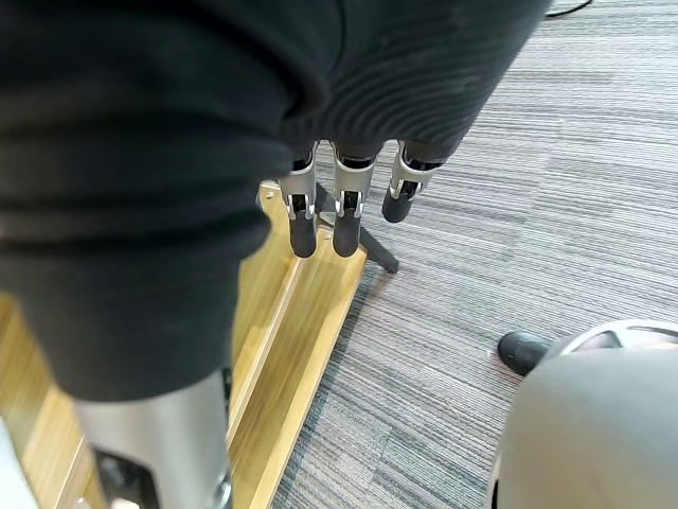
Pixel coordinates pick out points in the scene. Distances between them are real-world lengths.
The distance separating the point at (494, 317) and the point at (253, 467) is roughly 47.1 cm.
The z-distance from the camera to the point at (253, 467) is 54.0 cm.
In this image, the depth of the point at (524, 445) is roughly 15.2 cm.
